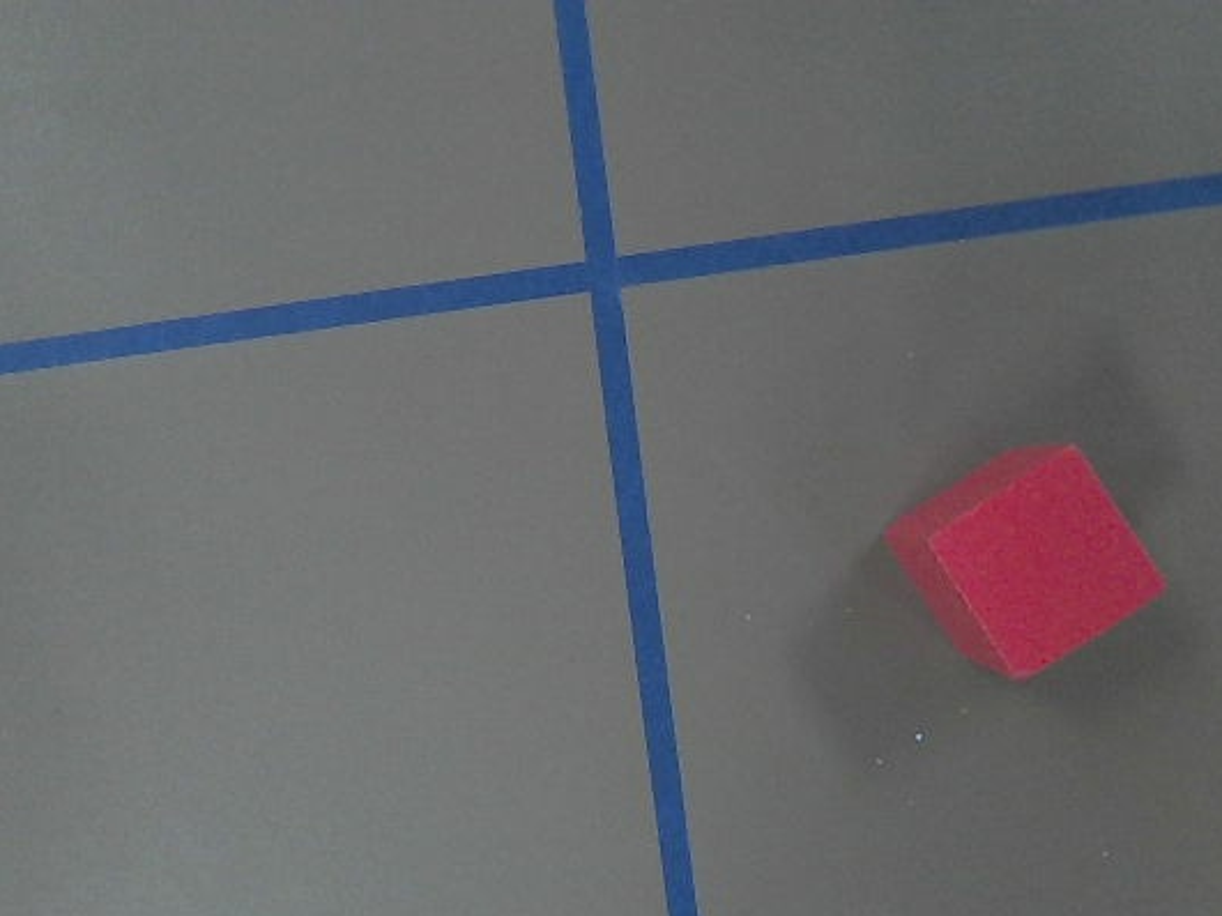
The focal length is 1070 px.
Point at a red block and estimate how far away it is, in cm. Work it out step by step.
Pixel: (1025, 562)
Edges: (971, 475), (1080, 645)
Size in pixels = sqrt((1080 - 971)**2 + (645 - 475)**2) = 202 px
Real size ~ 6.0 cm
Distance from the camera = focal length * real size / size in pixels = 1070 * 6.0 / 202 = 31.8 cm
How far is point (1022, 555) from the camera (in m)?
0.298
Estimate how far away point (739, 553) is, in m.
0.352
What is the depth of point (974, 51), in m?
0.336
